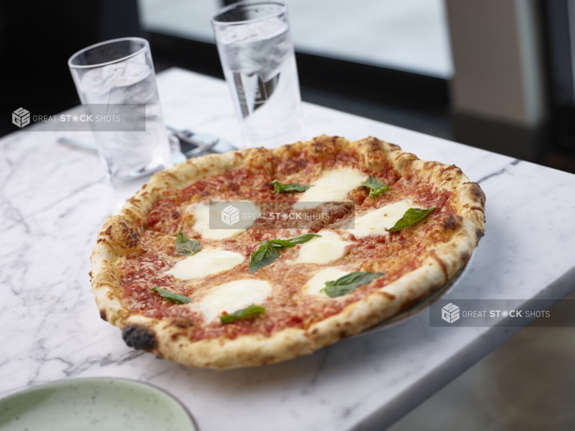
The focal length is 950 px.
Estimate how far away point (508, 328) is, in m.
0.64
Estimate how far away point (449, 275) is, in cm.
63.5
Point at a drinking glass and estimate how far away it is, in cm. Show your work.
Position in the image: (124, 94)
Opposite edges: (107, 40), (141, 184)
Apparent size = √((141 − 107)² + (184 − 40)²) = 148 px
Actual size ≈ 13.4 cm
Depth = focal length × actual size / apparent size = 950 × 13.4 / 148 = 86.0 cm
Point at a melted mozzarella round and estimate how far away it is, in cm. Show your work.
Position in the image: (205, 264)
Opposite edges: (166, 273), (243, 255)
Apparent size = √((243 − 166)² + (273 − 255)²) = 79 px
Actual size ≈ 5.9 cm
Depth = focal length × actual size / apparent size = 950 × 5.9 / 79 = 70.9 cm
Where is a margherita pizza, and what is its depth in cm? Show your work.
Position in the image: (281, 256)
Opposite edges: (93, 290), (482, 204)
Apparent size = √((482 − 93)² + (290 − 204)²) = 398 px
Actual size ≈ 29.7 cm
Depth = focal length × actual size / apparent size = 950 × 29.7 / 398 = 70.9 cm
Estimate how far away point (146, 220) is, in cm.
79.3
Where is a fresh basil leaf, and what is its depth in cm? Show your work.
Position in the image: (273, 250)
Opposite edges: (249, 263), (316, 233)
Apparent size = √((316 − 249)² + (263 − 233)²) = 73 px
Actual size ≈ 5.5 cm
Depth = focal length × actual size / apparent size = 950 × 5.5 / 73 = 71.6 cm
